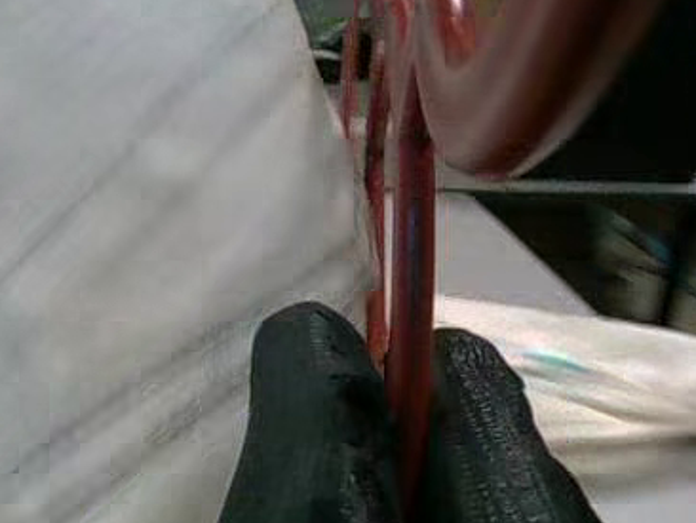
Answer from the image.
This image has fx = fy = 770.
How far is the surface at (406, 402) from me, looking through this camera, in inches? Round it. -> 3 inches
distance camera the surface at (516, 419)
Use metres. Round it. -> 0.07 metres
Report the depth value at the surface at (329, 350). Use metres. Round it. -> 0.08 metres
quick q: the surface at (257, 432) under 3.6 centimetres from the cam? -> no
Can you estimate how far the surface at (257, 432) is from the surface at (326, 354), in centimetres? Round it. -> 1 centimetre
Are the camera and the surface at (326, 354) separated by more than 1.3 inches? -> yes
